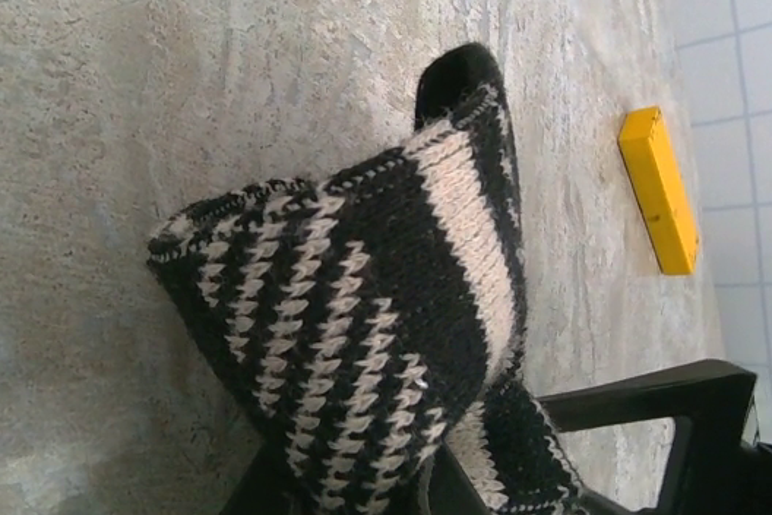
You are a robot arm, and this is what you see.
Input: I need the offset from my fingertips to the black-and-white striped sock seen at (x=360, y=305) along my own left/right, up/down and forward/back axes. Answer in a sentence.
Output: The move that takes the tool tip to the black-and-white striped sock seen at (x=360, y=305), in its own frame, is 0.1 centimeters to the right, 3.7 centimeters up and 1.7 centimeters back.
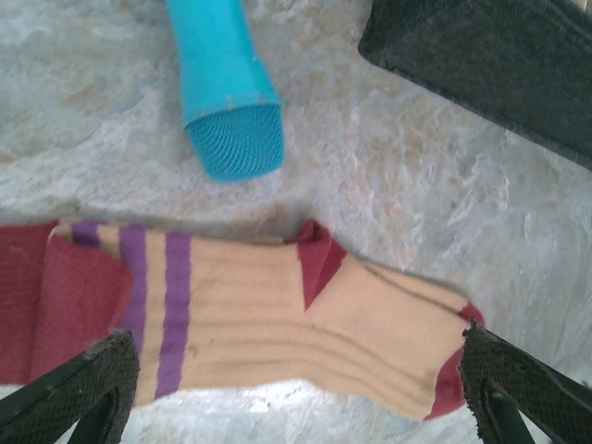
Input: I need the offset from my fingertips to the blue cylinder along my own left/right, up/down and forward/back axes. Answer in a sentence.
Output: The move that takes the tool tip to the blue cylinder, in its own frame, is 3.1 centimeters to the left, 5.2 centimeters up and 9.2 centimeters forward.
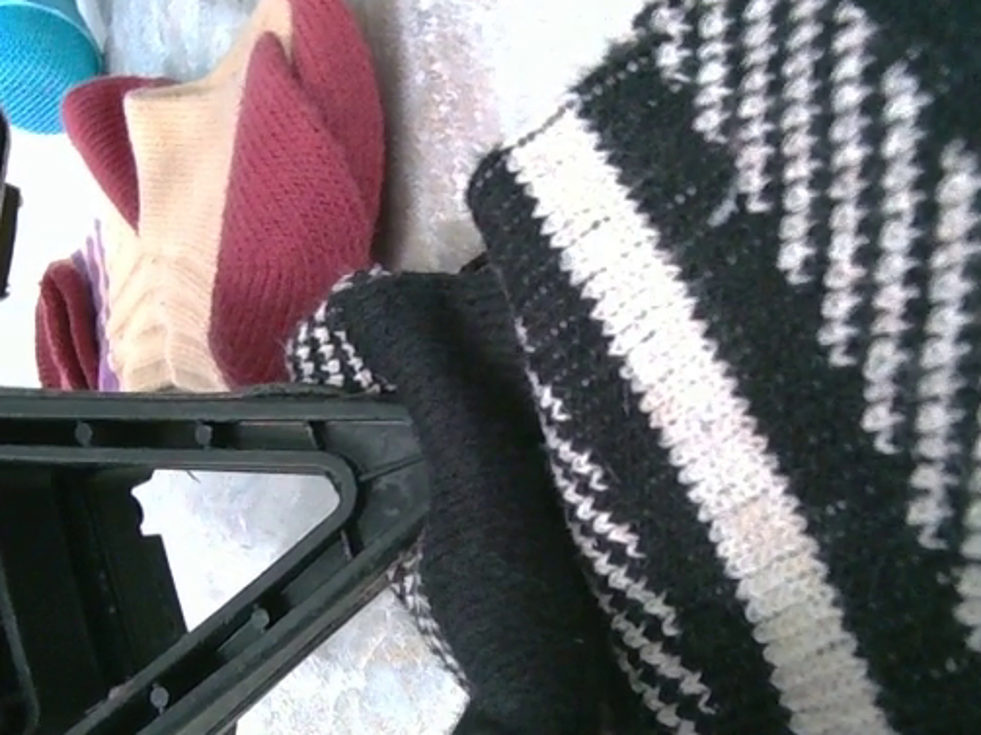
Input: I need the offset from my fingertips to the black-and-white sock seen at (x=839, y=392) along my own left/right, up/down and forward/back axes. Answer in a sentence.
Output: The move that takes the tool tip to the black-and-white sock seen at (x=839, y=392), in its own frame, is 2.5 centimeters to the right, 4.6 centimeters up and 0.8 centimeters back.
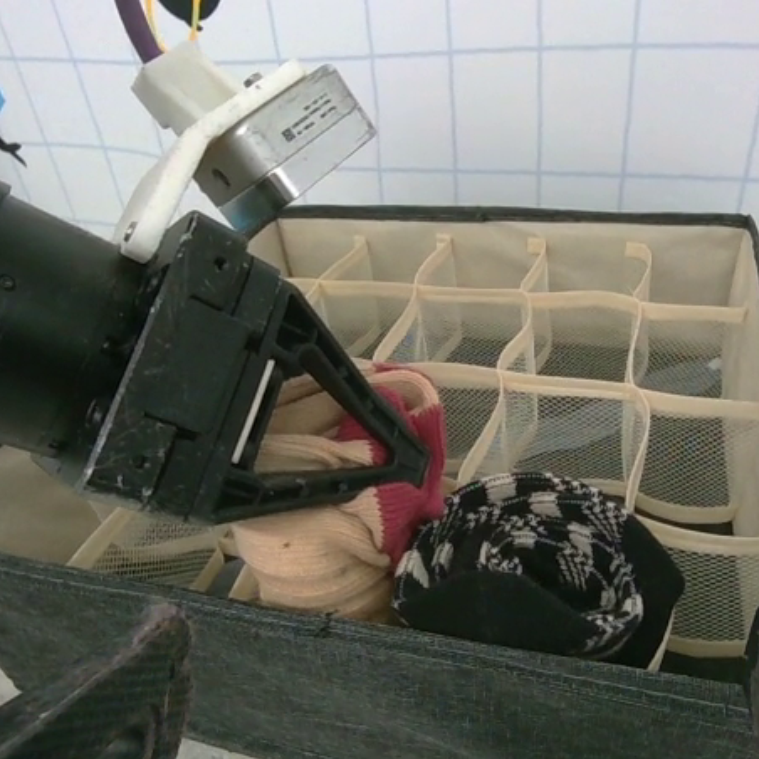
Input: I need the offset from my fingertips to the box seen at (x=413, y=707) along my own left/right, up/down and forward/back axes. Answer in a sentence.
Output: The move that takes the tool tip to the box seen at (x=413, y=707), in its own frame, is 1.4 centimeters to the left, 9.2 centimeters down and 6.4 centimeters forward.
